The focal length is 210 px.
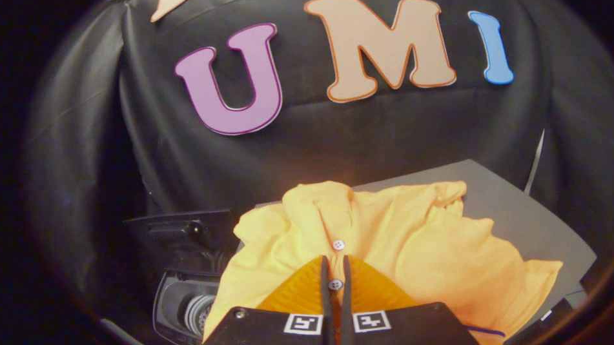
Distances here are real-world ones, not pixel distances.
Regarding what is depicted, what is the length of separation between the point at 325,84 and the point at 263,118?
180 millimetres

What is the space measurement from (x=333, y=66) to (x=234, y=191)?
0.488m

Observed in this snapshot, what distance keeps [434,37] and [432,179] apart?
413mm

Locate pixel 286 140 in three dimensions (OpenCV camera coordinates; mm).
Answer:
(-54, -94, 533)

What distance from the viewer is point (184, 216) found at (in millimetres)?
348

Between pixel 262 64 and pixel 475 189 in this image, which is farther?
pixel 262 64

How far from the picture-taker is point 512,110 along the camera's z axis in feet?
1.340

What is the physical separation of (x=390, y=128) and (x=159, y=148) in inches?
26.13

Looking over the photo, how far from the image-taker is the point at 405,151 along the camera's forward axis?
1.684 ft

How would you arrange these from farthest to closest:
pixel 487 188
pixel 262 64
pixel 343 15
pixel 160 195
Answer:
1. pixel 160 195
2. pixel 262 64
3. pixel 343 15
4. pixel 487 188

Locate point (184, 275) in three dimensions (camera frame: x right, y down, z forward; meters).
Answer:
(-0.356, 0.321, 0.452)

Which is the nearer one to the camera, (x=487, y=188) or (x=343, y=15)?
(x=487, y=188)

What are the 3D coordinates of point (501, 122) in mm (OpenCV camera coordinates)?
(602, -189, 438)

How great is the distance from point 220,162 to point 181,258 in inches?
13.00

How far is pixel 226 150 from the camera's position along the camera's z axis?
0.572m

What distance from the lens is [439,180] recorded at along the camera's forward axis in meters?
0.267

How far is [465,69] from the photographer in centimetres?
37.7

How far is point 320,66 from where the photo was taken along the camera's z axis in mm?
405

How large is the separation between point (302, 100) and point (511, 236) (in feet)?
1.572

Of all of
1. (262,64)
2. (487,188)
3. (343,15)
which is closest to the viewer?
(487,188)

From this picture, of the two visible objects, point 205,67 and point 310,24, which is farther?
point 205,67

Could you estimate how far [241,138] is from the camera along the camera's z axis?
21.59 inches

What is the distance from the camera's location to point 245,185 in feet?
2.036
